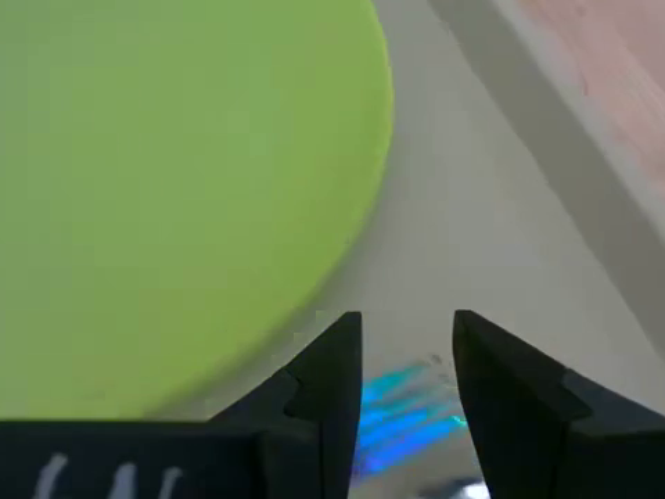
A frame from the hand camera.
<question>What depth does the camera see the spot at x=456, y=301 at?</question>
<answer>163 millimetres</answer>
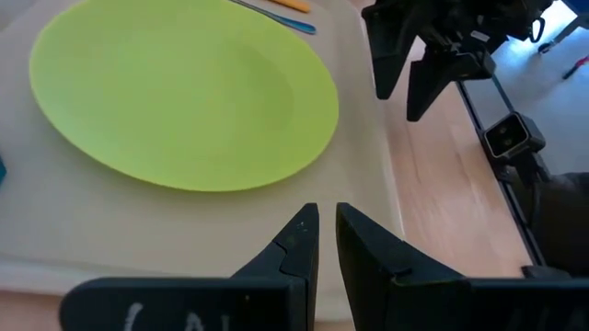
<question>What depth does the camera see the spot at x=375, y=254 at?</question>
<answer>67 millimetres</answer>
